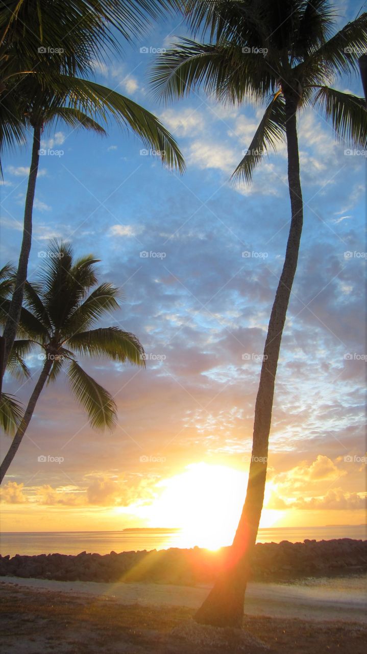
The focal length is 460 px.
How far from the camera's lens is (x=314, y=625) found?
24.5 feet

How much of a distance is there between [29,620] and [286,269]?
6682 mm

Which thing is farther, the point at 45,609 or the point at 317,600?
the point at 317,600

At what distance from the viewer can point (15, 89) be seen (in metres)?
7.97

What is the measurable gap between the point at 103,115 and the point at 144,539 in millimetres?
48110

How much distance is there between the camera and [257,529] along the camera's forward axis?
693 centimetres

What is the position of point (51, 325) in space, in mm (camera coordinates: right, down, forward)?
(-4397, -42, 15336)

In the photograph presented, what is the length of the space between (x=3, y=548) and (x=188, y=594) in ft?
104

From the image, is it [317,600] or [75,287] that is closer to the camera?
[317,600]

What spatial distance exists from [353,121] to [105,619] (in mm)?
10416

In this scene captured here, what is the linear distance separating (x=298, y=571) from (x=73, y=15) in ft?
49.4

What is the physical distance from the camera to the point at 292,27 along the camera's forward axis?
30.3ft

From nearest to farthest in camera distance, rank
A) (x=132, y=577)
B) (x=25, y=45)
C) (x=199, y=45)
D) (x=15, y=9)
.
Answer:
(x=15, y=9) < (x=25, y=45) < (x=199, y=45) < (x=132, y=577)

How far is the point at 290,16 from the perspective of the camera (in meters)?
9.13

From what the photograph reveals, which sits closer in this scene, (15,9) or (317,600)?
(15,9)

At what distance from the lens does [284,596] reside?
36.0 feet

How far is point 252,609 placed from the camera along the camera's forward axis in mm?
9078

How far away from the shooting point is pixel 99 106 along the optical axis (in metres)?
6.92

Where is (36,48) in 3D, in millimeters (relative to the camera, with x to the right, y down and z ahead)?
(-1863, -3529, 5844)

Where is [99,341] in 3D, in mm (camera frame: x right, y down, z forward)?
(-2863, 480, 15773)

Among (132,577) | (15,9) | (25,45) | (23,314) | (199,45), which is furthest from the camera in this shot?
(23,314)

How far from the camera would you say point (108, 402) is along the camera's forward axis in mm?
15734

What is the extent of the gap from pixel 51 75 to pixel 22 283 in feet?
14.4
